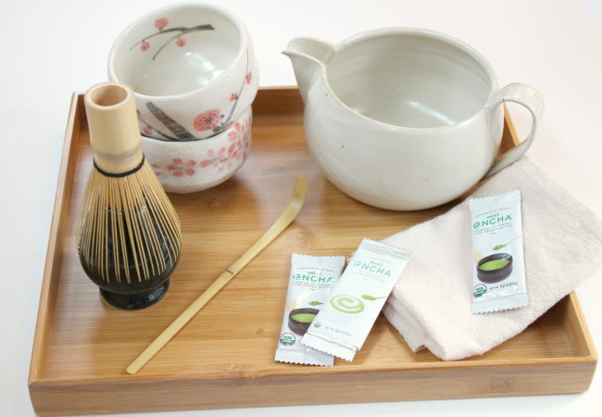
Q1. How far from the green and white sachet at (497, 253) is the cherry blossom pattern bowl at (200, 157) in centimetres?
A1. About 19.4cm apart.

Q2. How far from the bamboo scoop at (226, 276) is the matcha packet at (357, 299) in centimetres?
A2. About 8.8cm apart.

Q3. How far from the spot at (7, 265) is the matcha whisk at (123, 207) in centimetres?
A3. About 15.7cm apart.

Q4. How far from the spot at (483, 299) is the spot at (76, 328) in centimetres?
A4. About 24.7cm apart.

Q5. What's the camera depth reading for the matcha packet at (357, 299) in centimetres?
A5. About 84.9cm.

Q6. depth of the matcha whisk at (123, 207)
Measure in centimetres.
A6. Maybe 80.5cm.

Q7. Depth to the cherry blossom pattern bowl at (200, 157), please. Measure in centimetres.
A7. About 88.8cm from the camera.

